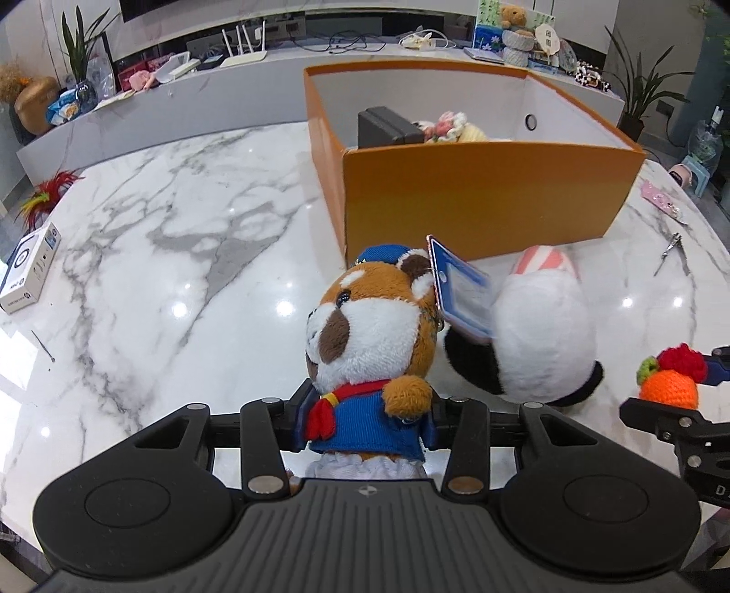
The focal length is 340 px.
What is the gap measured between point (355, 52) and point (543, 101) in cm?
108.7

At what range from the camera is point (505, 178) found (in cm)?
21.4

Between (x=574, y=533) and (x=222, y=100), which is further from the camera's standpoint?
(x=222, y=100)

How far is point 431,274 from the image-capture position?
0.13m

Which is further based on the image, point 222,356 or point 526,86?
point 526,86

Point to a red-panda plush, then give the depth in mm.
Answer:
[370, 338], 114 mm

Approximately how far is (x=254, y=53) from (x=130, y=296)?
55.31 inches

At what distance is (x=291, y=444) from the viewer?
0.10m

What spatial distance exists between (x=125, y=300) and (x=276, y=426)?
26.2cm

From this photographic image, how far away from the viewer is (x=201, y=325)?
0.25 meters

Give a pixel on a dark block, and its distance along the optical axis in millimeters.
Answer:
[388, 128], 280 millimeters

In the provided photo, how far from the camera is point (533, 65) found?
1112 millimetres

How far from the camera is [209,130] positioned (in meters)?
1.28

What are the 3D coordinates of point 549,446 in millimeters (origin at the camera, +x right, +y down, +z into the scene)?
(43, 33, 67)

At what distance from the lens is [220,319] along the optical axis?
9.87 inches

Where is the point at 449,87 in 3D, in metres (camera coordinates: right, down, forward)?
(0.099, -0.263, 0.344)

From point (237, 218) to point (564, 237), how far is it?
1.074ft

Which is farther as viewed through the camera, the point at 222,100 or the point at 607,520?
the point at 222,100

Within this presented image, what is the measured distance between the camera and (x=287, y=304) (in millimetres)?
259
